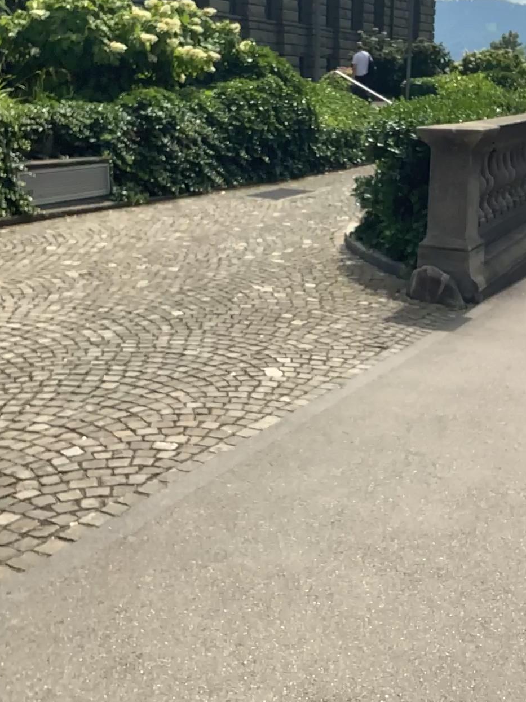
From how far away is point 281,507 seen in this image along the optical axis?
3.32m

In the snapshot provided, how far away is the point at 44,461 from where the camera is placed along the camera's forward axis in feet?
12.2

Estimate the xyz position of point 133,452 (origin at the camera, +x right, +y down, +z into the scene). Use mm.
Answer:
(-536, 419, 3808)

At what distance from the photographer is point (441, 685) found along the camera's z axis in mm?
2328

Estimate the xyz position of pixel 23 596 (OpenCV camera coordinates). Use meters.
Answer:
(-0.69, 0.71, 2.69)

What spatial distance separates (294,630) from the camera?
2.55 meters

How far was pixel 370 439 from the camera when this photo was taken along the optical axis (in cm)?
400

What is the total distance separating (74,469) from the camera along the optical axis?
364cm

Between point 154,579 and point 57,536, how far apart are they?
47cm

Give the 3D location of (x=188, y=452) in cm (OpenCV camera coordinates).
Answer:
(-31, 42, 383)

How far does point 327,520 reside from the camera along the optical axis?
3229mm

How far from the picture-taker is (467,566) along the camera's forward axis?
2.93m

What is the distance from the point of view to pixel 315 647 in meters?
2.48
